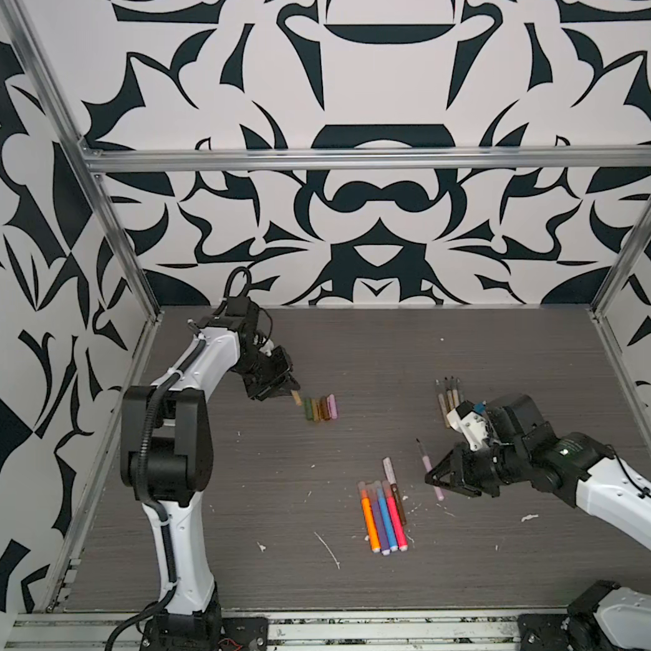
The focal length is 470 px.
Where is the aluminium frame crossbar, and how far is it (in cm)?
(297, 158), 97.2 cm
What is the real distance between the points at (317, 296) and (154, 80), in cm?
58.5
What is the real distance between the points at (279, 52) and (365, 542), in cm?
87.2
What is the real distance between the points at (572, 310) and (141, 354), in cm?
112.5
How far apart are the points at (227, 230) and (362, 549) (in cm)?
75.6
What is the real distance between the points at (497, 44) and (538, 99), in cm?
13.0
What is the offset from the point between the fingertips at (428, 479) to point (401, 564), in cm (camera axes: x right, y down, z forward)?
-4.0, 16.2, 5.2
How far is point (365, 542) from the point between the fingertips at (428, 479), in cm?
18.2
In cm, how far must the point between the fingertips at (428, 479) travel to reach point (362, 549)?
19.0
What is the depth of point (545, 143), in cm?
94.6
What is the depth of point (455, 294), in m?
1.256
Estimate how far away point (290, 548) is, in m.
0.851
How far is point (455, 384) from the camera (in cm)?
107.0
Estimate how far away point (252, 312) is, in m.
0.854
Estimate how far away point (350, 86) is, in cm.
86.4
